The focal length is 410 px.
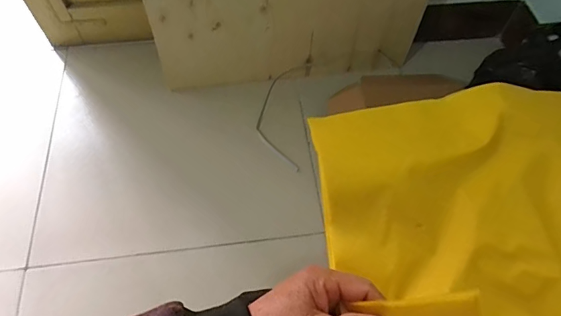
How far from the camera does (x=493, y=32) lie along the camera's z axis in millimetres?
1102

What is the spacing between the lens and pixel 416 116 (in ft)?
1.356

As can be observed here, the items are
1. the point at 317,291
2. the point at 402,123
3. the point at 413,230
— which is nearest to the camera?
the point at 317,291

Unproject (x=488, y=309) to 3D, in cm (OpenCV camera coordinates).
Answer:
(15.8, 11.5, 30.8)

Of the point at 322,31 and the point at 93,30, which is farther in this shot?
the point at 93,30

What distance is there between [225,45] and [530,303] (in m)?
0.803

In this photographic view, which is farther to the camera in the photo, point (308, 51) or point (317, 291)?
point (308, 51)

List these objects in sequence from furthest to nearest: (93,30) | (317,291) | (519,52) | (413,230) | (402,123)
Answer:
(93,30) > (519,52) > (402,123) > (413,230) > (317,291)

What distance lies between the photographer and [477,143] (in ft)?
1.261

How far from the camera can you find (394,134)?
1.288ft

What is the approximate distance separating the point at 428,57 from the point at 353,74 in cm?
21.3

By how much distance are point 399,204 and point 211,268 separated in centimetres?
52.1

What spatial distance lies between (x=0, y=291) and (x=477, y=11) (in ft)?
4.136

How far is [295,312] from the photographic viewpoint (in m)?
0.286

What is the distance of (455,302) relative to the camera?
0.903 feet

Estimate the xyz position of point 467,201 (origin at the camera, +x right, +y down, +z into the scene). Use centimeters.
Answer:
(16.2, 3.8, 35.1)

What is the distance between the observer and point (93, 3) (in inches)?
40.00

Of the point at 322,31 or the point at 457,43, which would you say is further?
the point at 457,43

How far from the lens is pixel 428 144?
0.383 metres

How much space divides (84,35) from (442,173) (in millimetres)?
1007

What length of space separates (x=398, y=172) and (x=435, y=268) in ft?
0.282

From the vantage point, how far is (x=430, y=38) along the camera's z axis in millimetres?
1115

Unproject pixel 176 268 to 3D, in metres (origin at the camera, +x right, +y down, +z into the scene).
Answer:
(-0.200, 0.211, 0.775)
